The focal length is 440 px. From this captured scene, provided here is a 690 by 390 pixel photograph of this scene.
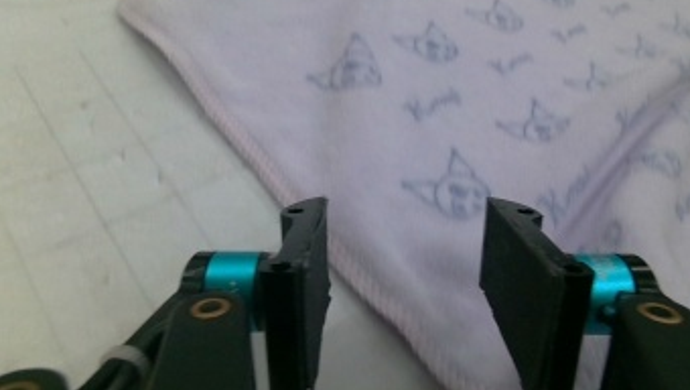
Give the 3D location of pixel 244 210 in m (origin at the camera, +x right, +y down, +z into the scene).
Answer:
(-0.029, 0.005, 0.131)

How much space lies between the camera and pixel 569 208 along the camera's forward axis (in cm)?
13.3

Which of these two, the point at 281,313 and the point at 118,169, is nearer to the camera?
the point at 281,313

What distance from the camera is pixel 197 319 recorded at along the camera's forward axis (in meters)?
0.066

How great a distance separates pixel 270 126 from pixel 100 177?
2.12 inches

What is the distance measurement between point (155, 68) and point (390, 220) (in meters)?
0.107

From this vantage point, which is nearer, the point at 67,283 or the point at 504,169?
the point at 67,283

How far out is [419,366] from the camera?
0.110m

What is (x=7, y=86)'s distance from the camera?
145mm

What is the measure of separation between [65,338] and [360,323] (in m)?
0.069

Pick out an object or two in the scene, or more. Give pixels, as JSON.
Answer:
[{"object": "word", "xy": [435, 102]}, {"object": "pale lilac cloth", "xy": [544, 92]}]

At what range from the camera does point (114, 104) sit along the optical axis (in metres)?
0.148

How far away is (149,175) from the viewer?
13.3 cm

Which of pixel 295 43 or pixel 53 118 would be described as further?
pixel 295 43

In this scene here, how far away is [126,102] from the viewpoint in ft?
0.491

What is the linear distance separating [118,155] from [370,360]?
9.5 cm

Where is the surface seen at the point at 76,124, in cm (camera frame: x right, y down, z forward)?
(-8.3, -2.2, 14.0)

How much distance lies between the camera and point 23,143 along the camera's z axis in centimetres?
13.3
